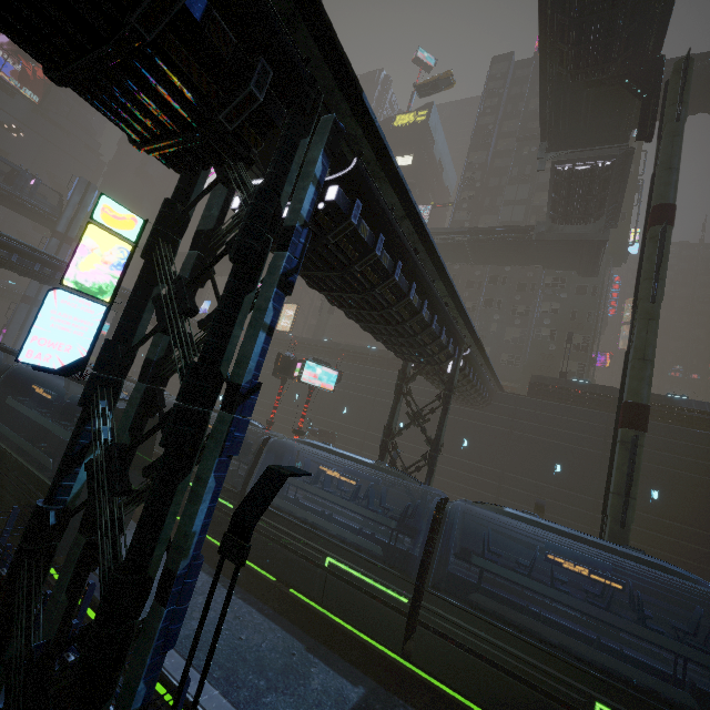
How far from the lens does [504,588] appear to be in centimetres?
1242

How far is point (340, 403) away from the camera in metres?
35.4

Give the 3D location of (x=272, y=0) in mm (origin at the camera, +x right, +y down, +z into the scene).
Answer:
(-1234, -5292, 5301)

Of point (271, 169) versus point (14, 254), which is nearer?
point (271, 169)

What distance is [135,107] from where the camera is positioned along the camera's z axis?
541 cm

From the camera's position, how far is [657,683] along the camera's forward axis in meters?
8.66

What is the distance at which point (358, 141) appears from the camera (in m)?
7.49

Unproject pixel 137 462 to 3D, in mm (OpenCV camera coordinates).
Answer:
(-7623, 3744, 12414)

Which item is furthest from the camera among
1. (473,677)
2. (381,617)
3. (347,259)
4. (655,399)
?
(655,399)

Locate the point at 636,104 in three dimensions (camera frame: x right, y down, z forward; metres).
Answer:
(17.29, -15.38, 21.83)

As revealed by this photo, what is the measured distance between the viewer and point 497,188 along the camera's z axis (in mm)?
46875

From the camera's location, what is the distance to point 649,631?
899 centimetres

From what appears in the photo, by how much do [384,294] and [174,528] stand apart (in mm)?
16207

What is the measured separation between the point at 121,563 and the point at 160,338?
407 cm

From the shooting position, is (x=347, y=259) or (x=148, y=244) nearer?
(x=148, y=244)

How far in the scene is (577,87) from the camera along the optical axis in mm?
21406

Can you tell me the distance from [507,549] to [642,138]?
26411 millimetres

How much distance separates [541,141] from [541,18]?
27.6 ft

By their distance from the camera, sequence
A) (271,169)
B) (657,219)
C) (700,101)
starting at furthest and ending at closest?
(700,101) > (657,219) > (271,169)

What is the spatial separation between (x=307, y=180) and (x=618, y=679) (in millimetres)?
16114

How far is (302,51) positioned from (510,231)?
103ft

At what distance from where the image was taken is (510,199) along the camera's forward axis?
145ft

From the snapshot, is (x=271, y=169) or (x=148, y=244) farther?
(x=148, y=244)
